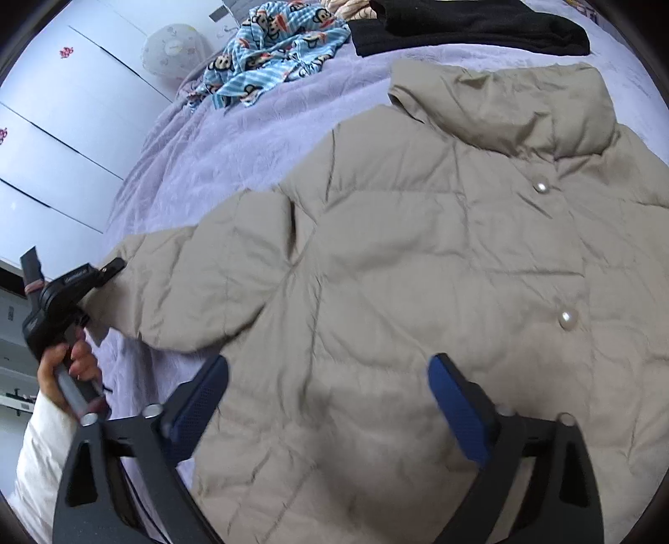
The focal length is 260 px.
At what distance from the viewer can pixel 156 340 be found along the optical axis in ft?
0.789

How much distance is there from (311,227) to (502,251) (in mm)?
156

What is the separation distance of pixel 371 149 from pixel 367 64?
8.95 inches

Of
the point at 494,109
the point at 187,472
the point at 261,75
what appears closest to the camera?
the point at 494,109

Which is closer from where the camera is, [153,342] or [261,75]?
[153,342]

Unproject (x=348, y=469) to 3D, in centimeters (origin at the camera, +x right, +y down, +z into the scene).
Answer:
(1.4, 12.9, 14.5)

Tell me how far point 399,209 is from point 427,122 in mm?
90

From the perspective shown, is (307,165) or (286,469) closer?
(286,469)

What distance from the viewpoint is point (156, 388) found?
29.7cm

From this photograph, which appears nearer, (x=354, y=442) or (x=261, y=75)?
(x=354, y=442)

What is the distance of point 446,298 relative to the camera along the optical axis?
0.161 metres

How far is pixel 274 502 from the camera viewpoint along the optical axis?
0.157m

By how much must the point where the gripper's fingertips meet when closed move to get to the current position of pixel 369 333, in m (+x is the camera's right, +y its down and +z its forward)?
(0.028, -0.002, 0.047)

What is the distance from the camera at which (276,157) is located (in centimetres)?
32.0

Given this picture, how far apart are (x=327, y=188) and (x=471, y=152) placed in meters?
0.135

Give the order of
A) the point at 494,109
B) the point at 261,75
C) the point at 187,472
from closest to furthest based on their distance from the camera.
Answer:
the point at 494,109
the point at 187,472
the point at 261,75

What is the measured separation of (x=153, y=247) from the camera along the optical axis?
0.280 meters

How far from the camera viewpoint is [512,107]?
0.138 metres

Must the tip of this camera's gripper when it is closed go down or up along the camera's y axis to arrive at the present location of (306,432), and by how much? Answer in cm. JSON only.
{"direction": "down", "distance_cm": 7.9}

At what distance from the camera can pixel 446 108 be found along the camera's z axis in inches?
6.53

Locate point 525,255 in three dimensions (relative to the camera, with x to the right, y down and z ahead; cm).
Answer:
(14.0, -2.0, 14.2)

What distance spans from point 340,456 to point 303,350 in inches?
3.42

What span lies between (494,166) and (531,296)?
11.1 centimetres

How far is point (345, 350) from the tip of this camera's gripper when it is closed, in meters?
0.055

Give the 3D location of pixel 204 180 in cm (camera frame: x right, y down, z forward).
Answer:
(-22.2, -18.4, 39.6)

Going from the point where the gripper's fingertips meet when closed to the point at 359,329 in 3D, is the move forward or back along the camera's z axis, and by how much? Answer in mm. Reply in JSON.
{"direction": "forward", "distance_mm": 50}

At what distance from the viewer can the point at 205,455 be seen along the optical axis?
20.6cm
